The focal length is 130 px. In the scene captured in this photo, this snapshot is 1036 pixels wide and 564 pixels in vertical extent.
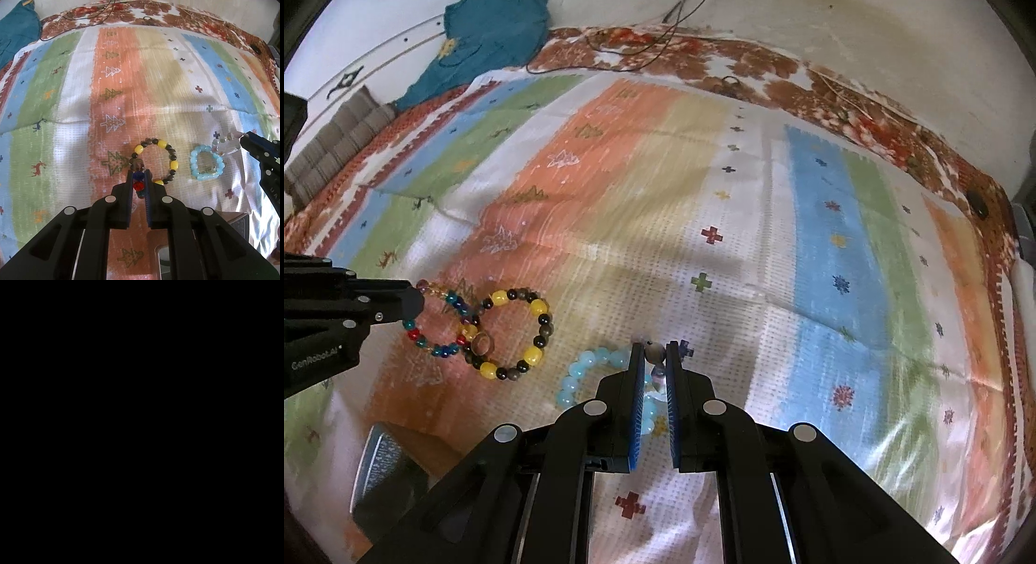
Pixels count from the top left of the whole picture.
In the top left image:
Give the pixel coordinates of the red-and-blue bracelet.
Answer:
(138, 182)

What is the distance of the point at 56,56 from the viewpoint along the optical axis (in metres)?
0.276

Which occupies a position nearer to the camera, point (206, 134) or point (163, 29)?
point (206, 134)

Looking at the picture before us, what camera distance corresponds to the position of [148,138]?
0.217m

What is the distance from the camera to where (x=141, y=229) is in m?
0.163

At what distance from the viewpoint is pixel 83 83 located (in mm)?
244

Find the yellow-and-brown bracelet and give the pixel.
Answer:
(171,159)

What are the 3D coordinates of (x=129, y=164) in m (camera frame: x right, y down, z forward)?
(-0.016, 0.037, 0.200)

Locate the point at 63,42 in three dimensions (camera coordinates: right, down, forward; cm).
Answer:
(-26.2, -34.3, 30.8)

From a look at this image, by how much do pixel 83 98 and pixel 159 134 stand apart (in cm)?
15.9

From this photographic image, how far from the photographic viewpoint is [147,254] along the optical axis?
5.69 inches

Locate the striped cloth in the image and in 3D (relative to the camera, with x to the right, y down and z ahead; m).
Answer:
(50, 107), at (-0.179, -0.065, 0.214)

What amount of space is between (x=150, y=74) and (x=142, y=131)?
139 mm

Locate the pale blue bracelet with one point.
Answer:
(206,164)

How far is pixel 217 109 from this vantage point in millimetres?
245

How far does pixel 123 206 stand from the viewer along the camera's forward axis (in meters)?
0.074

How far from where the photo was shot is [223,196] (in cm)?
18.9

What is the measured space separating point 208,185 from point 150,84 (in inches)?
8.77

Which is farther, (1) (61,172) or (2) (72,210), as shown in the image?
(1) (61,172)

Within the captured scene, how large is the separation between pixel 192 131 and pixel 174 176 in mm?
88

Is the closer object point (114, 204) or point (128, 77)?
point (114, 204)
